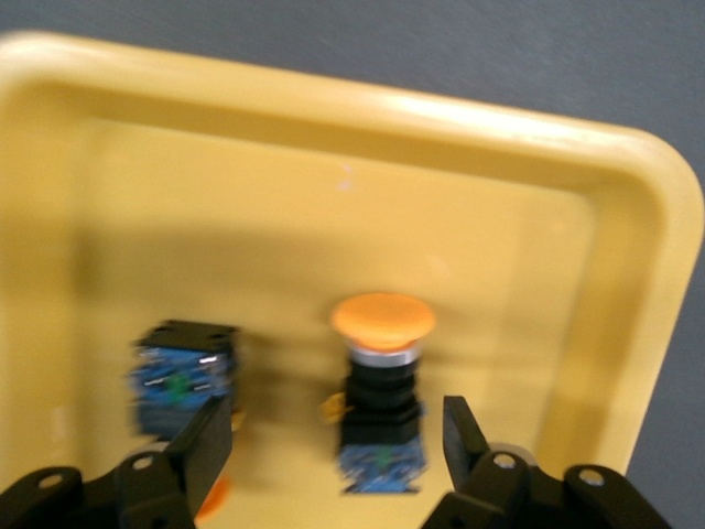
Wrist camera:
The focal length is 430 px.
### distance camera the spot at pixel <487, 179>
17.8 centimetres

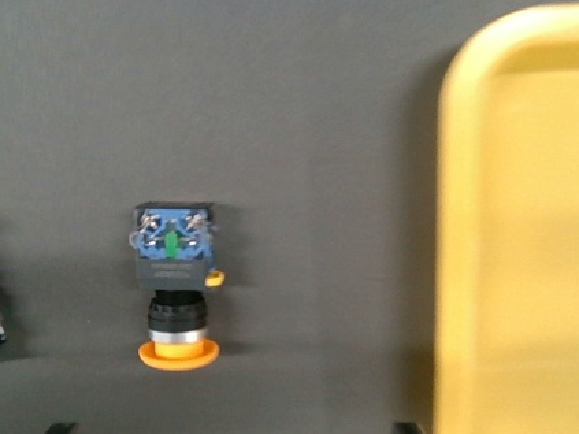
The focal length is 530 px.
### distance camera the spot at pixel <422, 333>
27.8 centimetres

